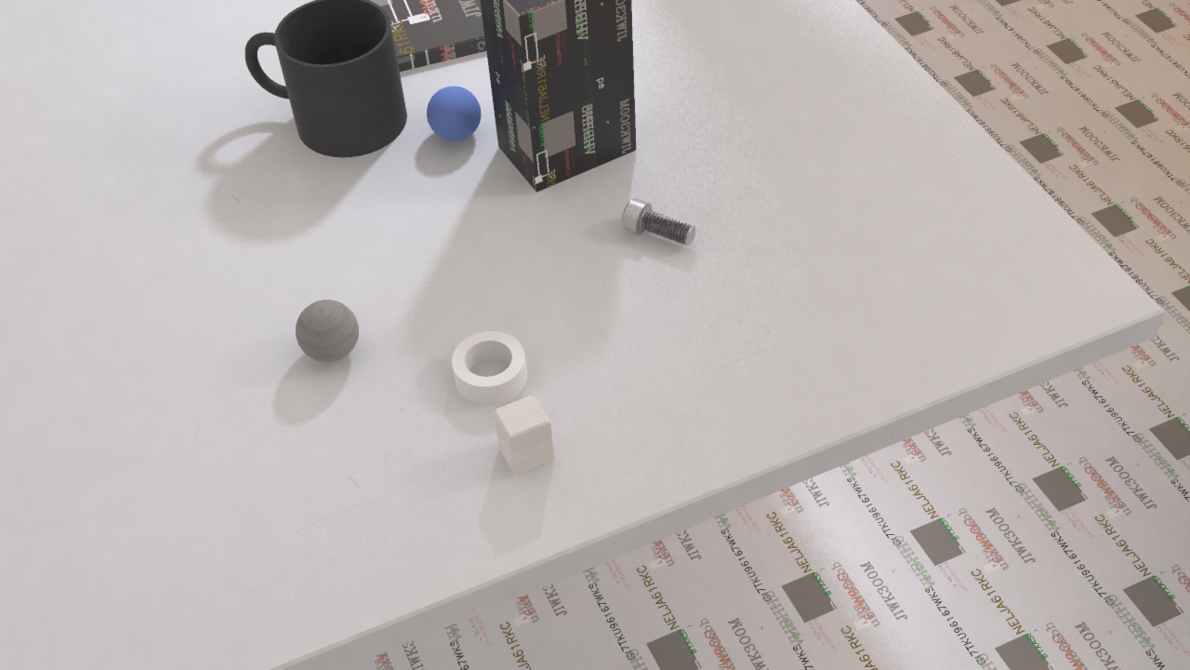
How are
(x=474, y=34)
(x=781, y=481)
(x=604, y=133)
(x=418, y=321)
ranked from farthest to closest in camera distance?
(x=474, y=34)
(x=604, y=133)
(x=418, y=321)
(x=781, y=481)

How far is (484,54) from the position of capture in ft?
4.019

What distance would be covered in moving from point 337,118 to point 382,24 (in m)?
0.084

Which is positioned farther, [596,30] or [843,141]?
[843,141]

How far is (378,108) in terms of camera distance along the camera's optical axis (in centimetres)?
112.4

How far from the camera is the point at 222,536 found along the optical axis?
2.986ft

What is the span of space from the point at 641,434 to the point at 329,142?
1.218ft

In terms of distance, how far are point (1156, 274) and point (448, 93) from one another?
3.906 ft

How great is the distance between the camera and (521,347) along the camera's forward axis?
97.8cm

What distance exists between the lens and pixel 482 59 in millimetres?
1221

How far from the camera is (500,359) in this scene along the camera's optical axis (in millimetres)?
997

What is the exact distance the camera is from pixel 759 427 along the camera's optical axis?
948 millimetres

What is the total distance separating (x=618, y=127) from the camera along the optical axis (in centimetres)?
110.7

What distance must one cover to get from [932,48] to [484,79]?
126.6cm

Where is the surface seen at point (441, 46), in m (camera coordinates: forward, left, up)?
(1.211, 0.128, 0.240)

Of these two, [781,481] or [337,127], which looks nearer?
[781,481]

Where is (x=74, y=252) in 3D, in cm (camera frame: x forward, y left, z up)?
(108.7, 39.0, 6.2)

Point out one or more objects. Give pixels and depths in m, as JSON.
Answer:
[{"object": "ball", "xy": [326, 330], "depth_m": 0.972}]
